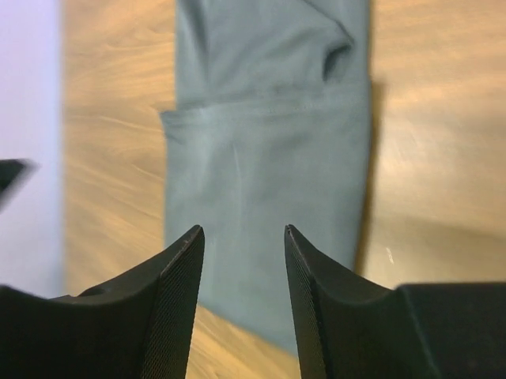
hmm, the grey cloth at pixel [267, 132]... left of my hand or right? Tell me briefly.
I'm going with right.
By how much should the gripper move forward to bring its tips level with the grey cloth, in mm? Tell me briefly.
The grey cloth is 126 mm ahead.
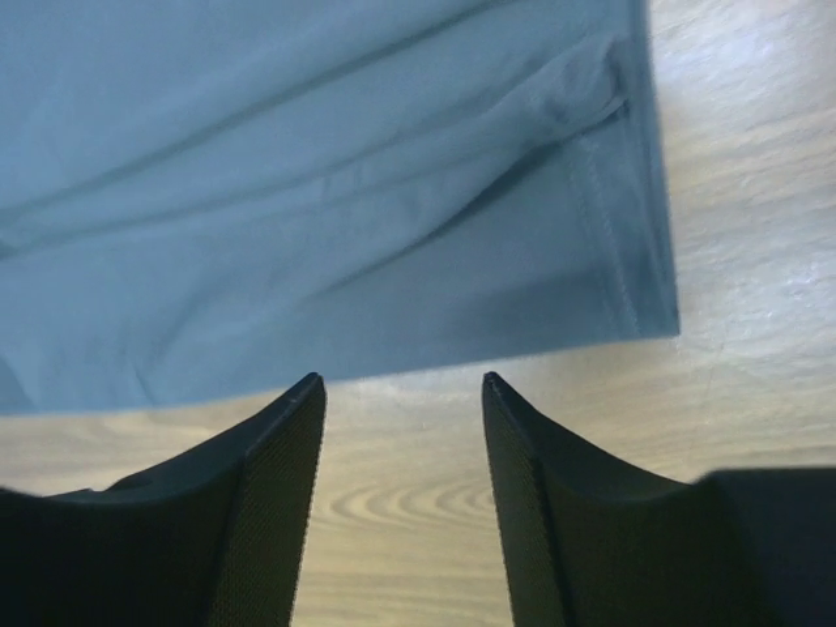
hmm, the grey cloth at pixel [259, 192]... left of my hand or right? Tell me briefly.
I'm going with left.
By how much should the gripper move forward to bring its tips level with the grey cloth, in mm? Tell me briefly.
The grey cloth is 102 mm ahead.
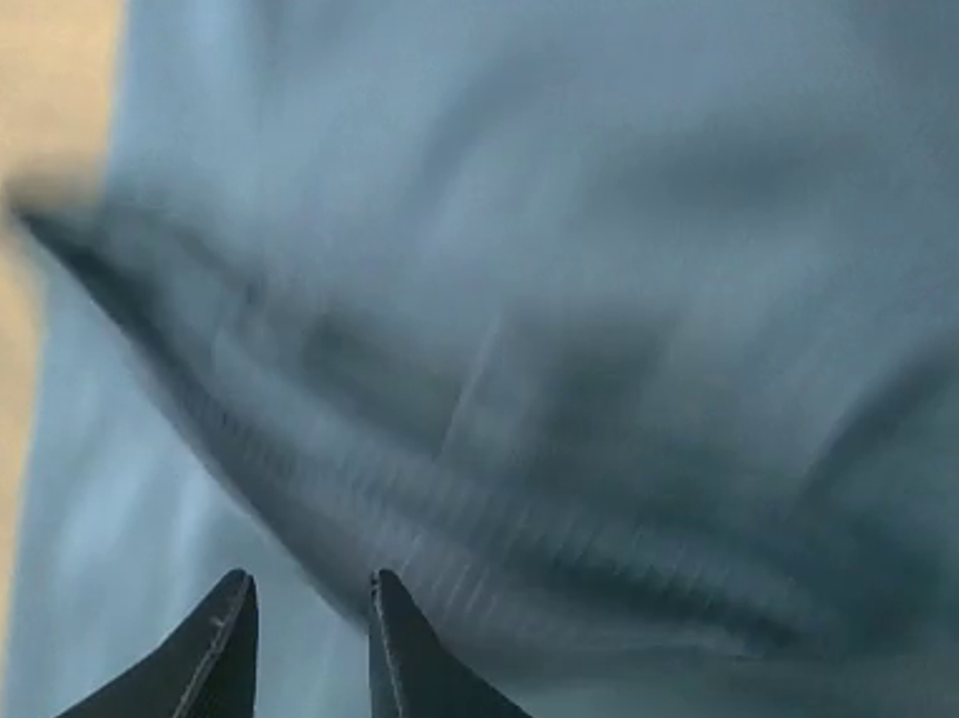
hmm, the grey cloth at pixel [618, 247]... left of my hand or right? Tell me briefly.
I'm going with right.
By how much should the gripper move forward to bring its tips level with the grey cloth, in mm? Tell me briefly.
The grey cloth is 51 mm ahead.
